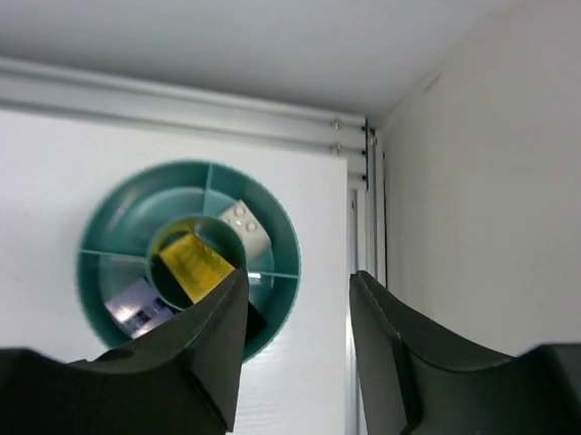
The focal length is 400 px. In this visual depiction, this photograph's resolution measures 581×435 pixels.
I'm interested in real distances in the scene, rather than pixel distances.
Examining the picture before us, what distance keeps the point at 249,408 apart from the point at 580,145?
0.324 meters

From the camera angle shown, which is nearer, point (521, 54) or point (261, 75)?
point (521, 54)

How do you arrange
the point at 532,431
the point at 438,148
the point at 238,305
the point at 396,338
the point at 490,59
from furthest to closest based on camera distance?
the point at 438,148
the point at 490,59
the point at 238,305
the point at 396,338
the point at 532,431

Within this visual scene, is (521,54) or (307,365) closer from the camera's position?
(521,54)

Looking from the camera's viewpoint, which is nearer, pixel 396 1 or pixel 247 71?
pixel 396 1

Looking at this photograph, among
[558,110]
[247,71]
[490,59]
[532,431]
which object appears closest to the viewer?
[532,431]

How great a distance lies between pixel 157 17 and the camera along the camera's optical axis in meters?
0.316

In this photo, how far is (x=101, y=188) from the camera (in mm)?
353

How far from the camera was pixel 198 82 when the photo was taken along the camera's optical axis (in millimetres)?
408

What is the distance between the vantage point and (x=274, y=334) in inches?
11.01

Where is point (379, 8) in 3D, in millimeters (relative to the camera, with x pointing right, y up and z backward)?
(67, 158, -298)

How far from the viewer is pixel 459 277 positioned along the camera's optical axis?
0.325m

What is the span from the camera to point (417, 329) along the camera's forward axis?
0.088 m

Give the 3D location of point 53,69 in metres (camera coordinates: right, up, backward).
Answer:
(-0.214, 0.134, -0.367)

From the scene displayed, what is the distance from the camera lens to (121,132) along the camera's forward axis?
1.199ft

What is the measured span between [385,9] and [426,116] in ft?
0.403

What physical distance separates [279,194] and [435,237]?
0.154 meters

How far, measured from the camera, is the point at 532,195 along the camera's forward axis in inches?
10.24

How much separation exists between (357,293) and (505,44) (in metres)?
0.265

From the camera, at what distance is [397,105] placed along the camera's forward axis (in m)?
0.448

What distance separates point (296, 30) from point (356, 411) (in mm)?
353

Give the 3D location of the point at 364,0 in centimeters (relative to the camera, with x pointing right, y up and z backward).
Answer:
(5.4, 16.0, -29.1)

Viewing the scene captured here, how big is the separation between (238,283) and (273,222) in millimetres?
201
